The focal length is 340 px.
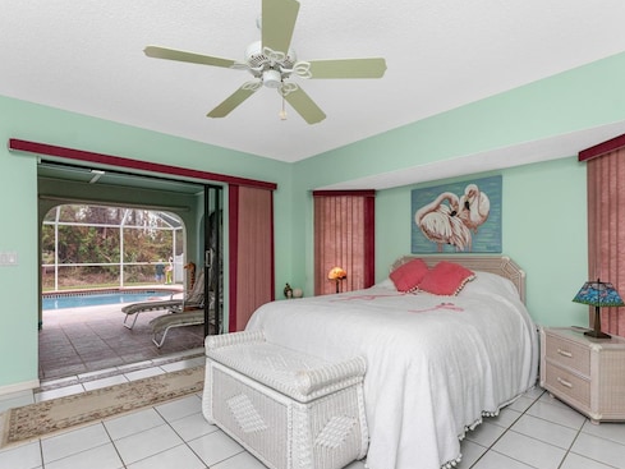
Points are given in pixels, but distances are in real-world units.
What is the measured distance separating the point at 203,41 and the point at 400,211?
319 centimetres

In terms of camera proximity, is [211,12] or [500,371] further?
[500,371]

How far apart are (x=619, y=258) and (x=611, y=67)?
145 cm

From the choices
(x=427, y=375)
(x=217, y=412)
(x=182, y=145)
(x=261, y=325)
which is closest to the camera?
(x=427, y=375)

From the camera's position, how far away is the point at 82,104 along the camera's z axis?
133 inches

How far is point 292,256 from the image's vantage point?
5272mm

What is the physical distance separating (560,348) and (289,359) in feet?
7.36

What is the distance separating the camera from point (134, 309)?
570cm

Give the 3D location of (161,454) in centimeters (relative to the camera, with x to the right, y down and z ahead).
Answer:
(-97, 142, 217)

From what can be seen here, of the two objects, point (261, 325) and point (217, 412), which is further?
point (261, 325)

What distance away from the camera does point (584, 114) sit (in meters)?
2.50

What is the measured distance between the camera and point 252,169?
16.1 ft

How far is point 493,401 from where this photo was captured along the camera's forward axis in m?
2.34

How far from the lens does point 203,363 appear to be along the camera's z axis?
4.00m

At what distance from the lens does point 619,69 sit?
2360 millimetres

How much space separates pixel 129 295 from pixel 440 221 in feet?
34.6

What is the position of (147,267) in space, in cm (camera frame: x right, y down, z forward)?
(-617, 128, 1303)

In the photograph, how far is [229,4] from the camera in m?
1.99

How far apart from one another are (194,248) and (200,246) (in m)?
0.17

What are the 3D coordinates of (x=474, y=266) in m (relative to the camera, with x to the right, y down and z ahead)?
(1.85, 0.37, 3.78)

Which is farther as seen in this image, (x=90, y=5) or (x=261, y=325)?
(x=261, y=325)

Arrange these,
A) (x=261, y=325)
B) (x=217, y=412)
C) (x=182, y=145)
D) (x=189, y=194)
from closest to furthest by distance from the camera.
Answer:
(x=217, y=412)
(x=261, y=325)
(x=182, y=145)
(x=189, y=194)

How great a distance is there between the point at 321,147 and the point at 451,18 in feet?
8.84
